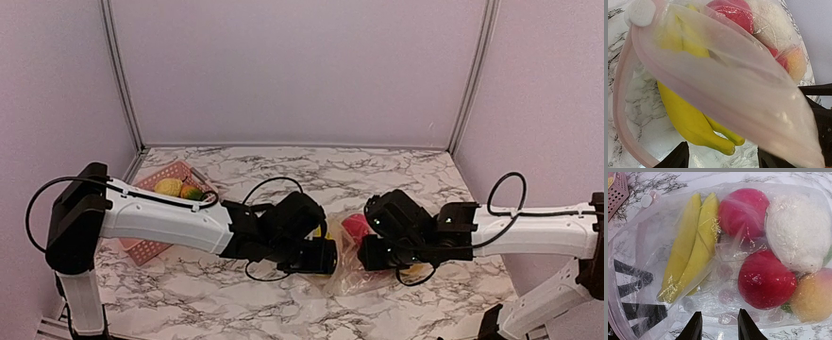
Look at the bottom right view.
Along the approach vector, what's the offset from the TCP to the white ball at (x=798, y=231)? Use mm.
47 mm
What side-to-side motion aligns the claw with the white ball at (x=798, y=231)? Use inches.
right by 3.4 in
